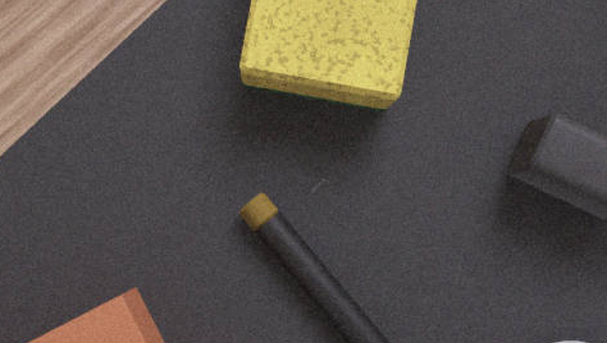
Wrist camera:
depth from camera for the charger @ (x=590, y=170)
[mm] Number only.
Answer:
290
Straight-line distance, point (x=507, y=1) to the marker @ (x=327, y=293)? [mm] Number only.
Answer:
133
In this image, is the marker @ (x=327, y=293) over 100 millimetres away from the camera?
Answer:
Yes
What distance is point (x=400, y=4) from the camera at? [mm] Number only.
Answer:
288
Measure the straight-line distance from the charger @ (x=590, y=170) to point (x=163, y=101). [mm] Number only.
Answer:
157
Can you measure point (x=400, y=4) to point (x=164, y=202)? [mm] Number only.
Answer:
113
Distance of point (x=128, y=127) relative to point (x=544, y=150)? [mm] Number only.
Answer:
152
